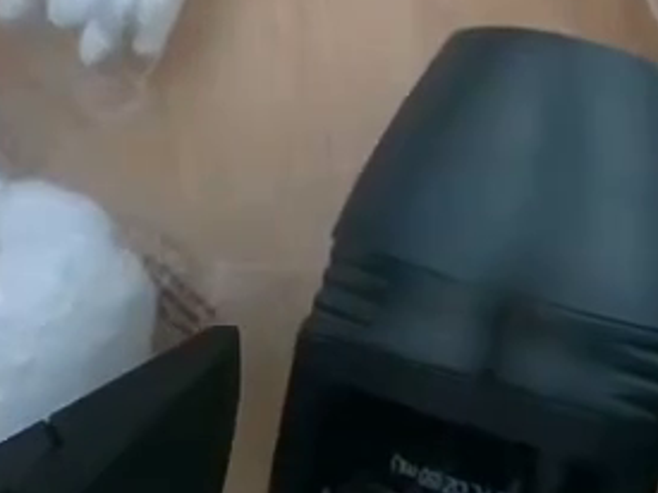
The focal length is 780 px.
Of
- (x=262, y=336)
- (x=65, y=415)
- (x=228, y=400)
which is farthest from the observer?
(x=262, y=336)

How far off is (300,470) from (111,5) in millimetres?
74

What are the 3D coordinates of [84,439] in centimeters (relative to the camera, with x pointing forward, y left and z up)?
(7.2, 2.2, -1.7)

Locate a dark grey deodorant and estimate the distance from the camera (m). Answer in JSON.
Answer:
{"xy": [491, 290], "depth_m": 0.083}

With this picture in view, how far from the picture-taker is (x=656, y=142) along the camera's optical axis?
0.287 feet

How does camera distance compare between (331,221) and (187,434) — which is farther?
(331,221)

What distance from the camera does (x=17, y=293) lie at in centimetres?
10.8

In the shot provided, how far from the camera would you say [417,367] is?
8.3 cm

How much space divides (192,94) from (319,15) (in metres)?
0.025

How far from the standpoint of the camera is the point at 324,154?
0.127m

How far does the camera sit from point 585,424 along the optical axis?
0.081 meters

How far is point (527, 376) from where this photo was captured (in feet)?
0.266

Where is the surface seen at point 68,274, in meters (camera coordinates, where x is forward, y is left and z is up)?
(0.110, 0.036, -0.004)

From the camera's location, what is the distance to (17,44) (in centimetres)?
13.2

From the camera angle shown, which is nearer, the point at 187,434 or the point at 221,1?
the point at 187,434

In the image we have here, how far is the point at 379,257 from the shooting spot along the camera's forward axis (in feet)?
0.289

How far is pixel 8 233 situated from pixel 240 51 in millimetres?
47

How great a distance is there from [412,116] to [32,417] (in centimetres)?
6.3
